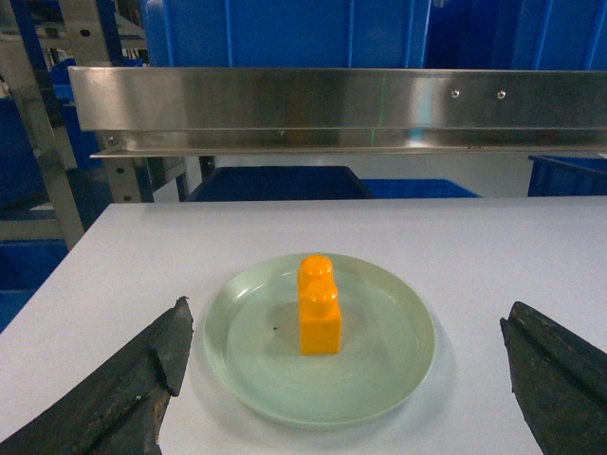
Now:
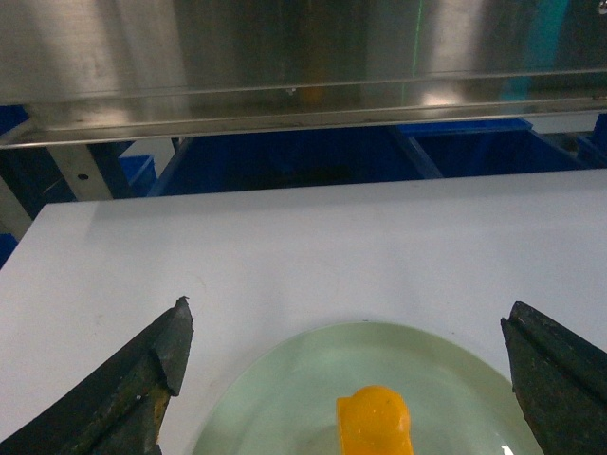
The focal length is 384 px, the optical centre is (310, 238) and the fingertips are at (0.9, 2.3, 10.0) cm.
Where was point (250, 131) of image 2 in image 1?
[256, 154]
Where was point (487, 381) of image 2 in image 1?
[391, 284]
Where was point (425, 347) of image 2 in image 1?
[355, 267]
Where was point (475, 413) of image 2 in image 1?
[383, 301]
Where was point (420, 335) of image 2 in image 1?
[353, 260]
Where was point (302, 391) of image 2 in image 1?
[280, 285]
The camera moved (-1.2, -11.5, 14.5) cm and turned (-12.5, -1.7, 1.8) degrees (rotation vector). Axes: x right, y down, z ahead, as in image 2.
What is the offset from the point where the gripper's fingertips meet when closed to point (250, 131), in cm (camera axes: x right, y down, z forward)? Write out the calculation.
Same point in image 1: (256, 154)
Lens distortion: small
With the camera's turn undone = (256, 154) rotated by (12.5, 1.7, -1.8) degrees = (260, 63)
Disparity in y = 63 - 131 = -68 px
Pixels from centre = 63 - 238 = -175 px
Depth = (focal length * move down - pixels from centre * move ahead) / disparity = (384 * (-11.5) - (-175) * 14.5) / (-68) = (-4416 - (-2537.5)) / (-68) = -1878.5 / (-68) = 27.6 cm
Right of the camera = (x - centre x) * depth / focal length = (250 - 310) * 27.6 / 384 = -4.3 cm
Down from the camera = (y - centre y) * depth / focal length = (131 - 238) * 27.6 / 384 = -7.7 cm
Offset = (right, down, depth) - fingertips = (-4.3, -7.7, 27.6) - (0.9, 2.3, 10.0) = (-5.2, -10.0, 17.6) cm
If I closed now, would that point be between the fingertips? no
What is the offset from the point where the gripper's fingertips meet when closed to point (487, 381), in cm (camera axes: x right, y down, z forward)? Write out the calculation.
Same point in image 1: (391, 284)
Lens distortion: small
With the camera's turn undone = (391, 284) rotated by (12.5, 1.7, -1.8) degrees = (403, 197)
Disparity in y = 197 - 381 = -184 px
Pixels from centre = 197 - 238 = -41 px
Depth = (focal length * move down - pixels from centre * move ahead) / disparity = (384 * (-11.5) - (-41) * 14.5) / (-184) = (-4416 - (-594.5)) / (-184) = -3821.5 / (-184) = 20.8 cm
Right of the camera ≈ 9.7 cm
Down from the camera ≈ 7.9 cm
Offset = (right, down, depth) - fingertips = (9.7, 7.9, 20.8) - (0.9, 2.3, 10.0) = (8.8, 5.6, 10.8) cm
If I closed now, would that point be between the fingertips? no
